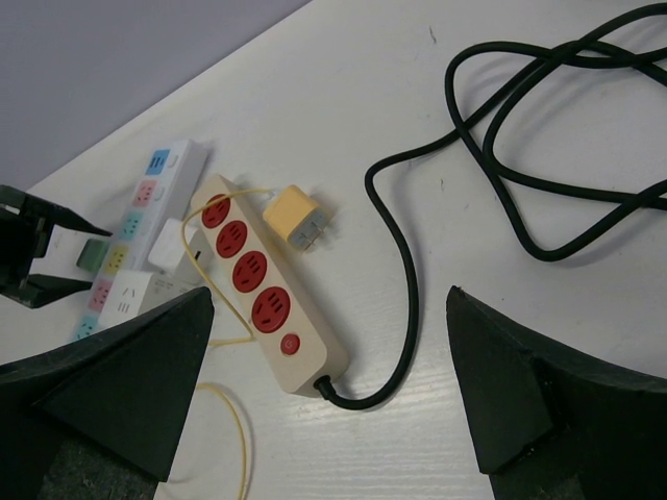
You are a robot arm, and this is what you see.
(1) How many cm is the yellow plug from the camera along each axis? The axes are x right, y down, z forward; give signed x, y, z.
Solution: -3.9, -2.7, 34.1
(2) With axes x right, y down, z forward, give the vector in cm that goes from the camera to the white adapter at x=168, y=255.
Solution: -17.3, 0.8, 40.8
(3) quick one: x, y, z of the white power strip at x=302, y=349 from the camera in cm? axes x right, y down, z forward.
Solution: -2.8, 7.1, 28.9
